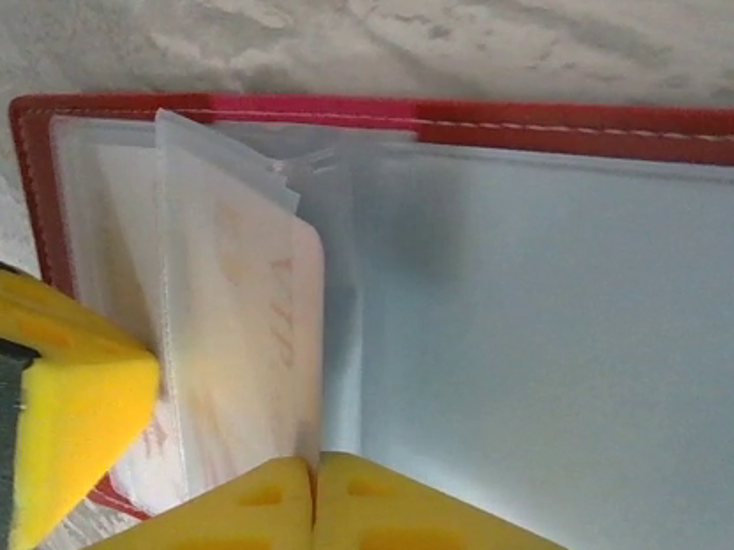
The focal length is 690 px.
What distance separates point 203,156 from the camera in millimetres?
114

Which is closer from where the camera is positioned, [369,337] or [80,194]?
[369,337]

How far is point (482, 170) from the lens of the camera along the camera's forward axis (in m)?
0.09

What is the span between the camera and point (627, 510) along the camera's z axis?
9.8 cm

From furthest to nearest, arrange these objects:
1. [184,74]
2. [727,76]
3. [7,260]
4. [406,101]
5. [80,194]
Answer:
1. [7,260]
2. [80,194]
3. [184,74]
4. [406,101]
5. [727,76]

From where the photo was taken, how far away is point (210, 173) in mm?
113

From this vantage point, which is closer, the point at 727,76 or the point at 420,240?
the point at 727,76

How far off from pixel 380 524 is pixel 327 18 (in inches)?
2.78

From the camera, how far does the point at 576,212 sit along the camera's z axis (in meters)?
0.09

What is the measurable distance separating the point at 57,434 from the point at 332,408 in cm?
4.5

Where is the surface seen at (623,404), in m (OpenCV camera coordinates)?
(0.033, 0.017, 0.094)

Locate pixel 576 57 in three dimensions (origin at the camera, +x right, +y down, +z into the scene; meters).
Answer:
(0.025, -0.026, 0.084)

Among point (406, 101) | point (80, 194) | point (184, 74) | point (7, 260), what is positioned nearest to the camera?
point (406, 101)

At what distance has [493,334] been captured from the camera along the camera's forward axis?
0.331 feet

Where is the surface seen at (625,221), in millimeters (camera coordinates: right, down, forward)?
(31, -7, 86)

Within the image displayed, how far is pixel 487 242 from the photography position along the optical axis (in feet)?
0.32

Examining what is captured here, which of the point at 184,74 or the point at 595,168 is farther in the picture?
the point at 184,74

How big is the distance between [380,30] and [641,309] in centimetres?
5.1

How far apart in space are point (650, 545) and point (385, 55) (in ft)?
0.25

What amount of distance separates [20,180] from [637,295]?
14.8cm

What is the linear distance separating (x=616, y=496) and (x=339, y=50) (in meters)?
0.07

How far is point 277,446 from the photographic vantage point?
107 mm

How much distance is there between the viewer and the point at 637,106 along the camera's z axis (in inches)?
3.20
